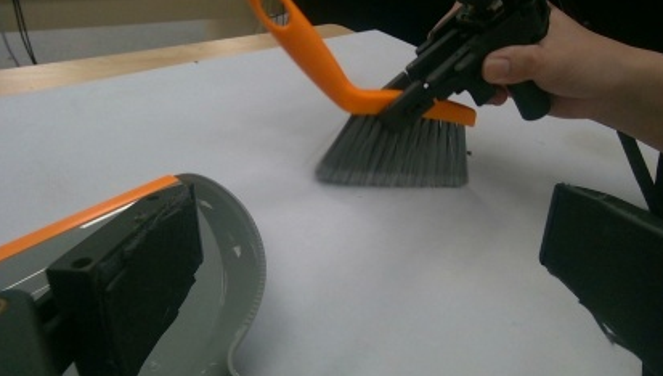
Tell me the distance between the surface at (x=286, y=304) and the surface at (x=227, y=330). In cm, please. 3.9
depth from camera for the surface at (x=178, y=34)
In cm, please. 154.9
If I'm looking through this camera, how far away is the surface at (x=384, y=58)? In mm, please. 569
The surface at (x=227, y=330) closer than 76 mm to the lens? no
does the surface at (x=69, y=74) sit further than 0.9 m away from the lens no
